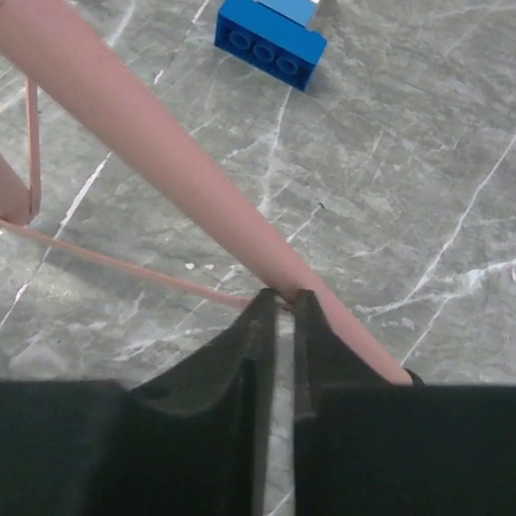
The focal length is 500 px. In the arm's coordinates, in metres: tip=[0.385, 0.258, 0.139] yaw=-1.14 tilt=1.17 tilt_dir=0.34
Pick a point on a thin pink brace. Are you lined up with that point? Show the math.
Thin pink brace: pixel (118, 264)
Where the gripper would land if it went straight down: (242, 339)
Gap right in the picture ≈ -0.067 m
Gap up in the picture ≈ 0.038 m
Picture right, in the arm's axes = (cos(yaw), sin(yaw)) = (cos(-1.14), sin(-1.14)) = (0.418, -0.909)
Picture up, in the arm's axes = (-sin(yaw), cos(yaw)) = (0.909, 0.418)
Move = gap right × picture right + gap up × picture up = -0.067 × (0.418, -0.909) + 0.038 × (0.909, 0.418) = (0.007, 0.077) m
New position = tip + move = (0.385, 0.258) + (0.007, 0.077) = (0.392, 0.335) m
Distance to move = √(0.007² + 0.077²) = 0.077 m
Lined up (within 0.02 m)? 0.077 ≥ 0.02, so no
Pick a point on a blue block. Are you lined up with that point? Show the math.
Blue block: pixel (273, 40)
Where the gripper would land if it went straight down: (242, 339)
Gap right in the picture ≈ 0.008 m
Gap up in the picture ≈ 0.168 m
Picture right, in the arm's axes = (cos(yaw), sin(yaw)) = (cos(-1.14), sin(-1.14)) = (0.418, -0.909)
Picture up, in the arm's axes = (-sin(yaw), cos(yaw)) = (0.909, 0.418)
Move = gap right × picture right + gap up × picture up = 0.008 × (0.418, -0.909) + 0.168 × (0.909, 0.418) = (0.156, 0.063) m
New position = tip + move = (0.385, 0.258) + (0.156, 0.063) = (0.541, 0.321) m
Distance to move = √(0.156² + 0.063²) = 0.168 m
Lined up (within 0.02 m)? 0.168 ≥ 0.02, so no
